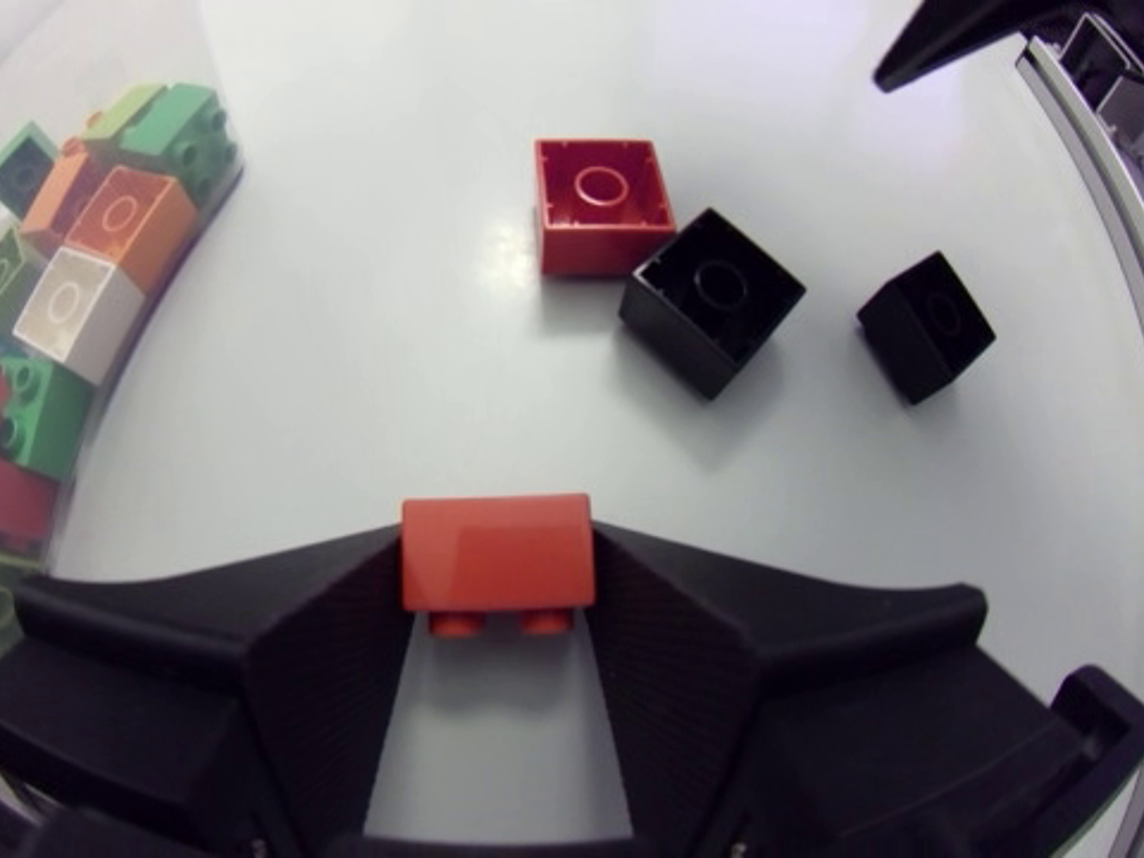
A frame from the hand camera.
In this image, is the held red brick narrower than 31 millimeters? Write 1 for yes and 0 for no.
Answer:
1
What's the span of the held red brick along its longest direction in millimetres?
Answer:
It's about 32 millimeters long.
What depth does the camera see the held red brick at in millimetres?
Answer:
Roughly 85 millimeters.
